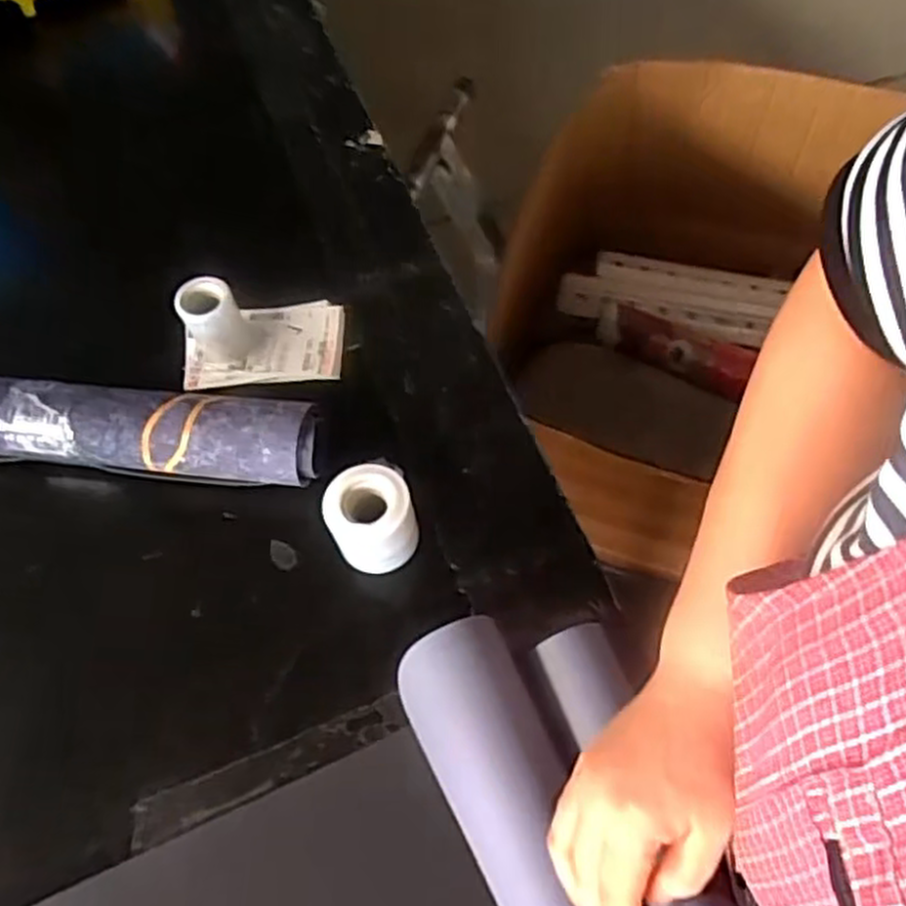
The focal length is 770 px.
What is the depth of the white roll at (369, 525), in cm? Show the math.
Edge pixels: (369, 462), (369, 575)
Actual span ≈ 8.4 cm
Span in the image = 575 - 462 = 113 px
Distance = focal length · actual span / span in the image = 770 · 8.4 / 113 = 57.2 cm
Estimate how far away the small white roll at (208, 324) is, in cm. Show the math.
Edge pixels: (190, 279), (234, 362)
Actual span ≈ 8.4 cm
Span in the image = √((234 - 190)² + (362 - 279)²) = 94 px
Distance = focal length · actual span / span in the image = 770 · 8.4 / 94 = 68.8 cm
